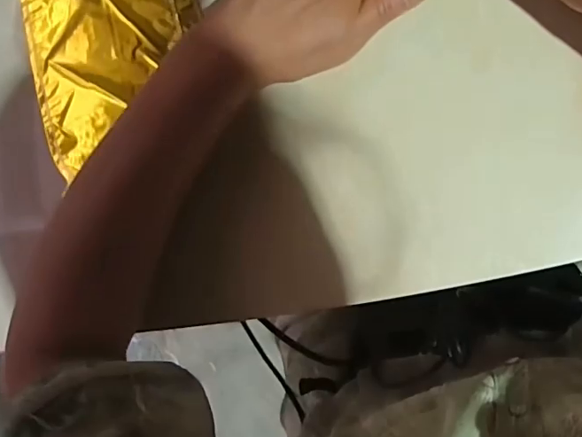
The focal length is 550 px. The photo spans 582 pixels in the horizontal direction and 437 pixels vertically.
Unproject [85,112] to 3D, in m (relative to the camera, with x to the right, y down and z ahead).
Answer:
(-0.146, -0.070, 0.358)

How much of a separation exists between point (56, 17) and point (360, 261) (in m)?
0.28

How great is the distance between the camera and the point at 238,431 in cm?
125.1

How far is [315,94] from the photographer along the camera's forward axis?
0.33 meters

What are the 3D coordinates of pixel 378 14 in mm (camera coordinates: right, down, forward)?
(48, -119, 302)

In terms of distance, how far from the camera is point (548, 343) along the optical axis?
35.3 cm

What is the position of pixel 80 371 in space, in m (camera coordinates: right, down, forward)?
(-0.109, 0.077, 0.256)

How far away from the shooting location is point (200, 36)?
278mm

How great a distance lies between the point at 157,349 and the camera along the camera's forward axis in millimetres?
1257

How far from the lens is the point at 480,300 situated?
1.280 feet

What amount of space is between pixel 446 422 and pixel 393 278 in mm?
98

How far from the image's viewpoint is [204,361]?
122.8cm

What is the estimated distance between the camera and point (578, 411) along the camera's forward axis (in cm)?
26.9

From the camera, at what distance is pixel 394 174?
32.6 centimetres
